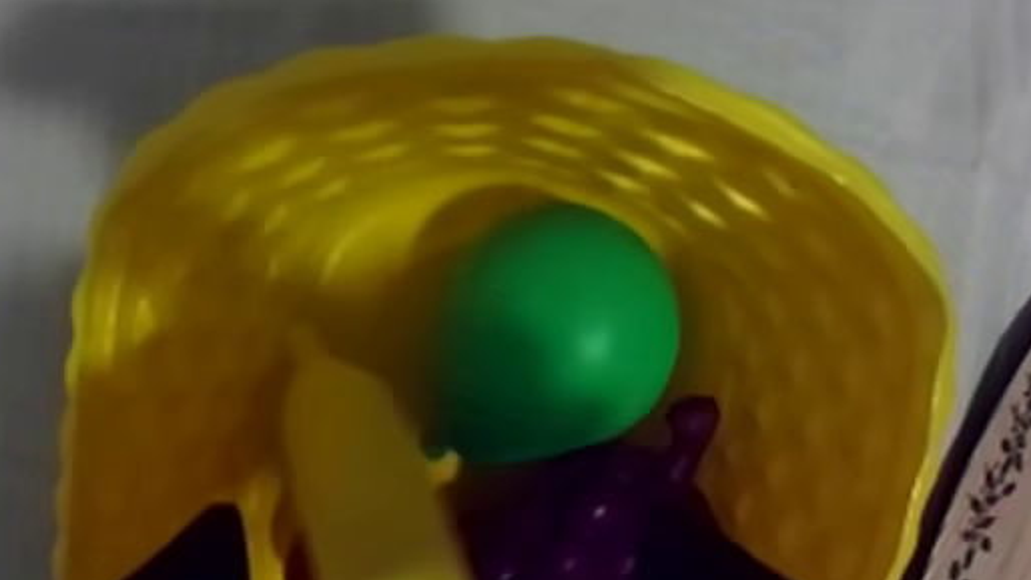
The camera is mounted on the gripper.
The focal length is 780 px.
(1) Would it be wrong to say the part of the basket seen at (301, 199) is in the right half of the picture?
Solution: yes
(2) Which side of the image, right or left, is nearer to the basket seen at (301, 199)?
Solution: left
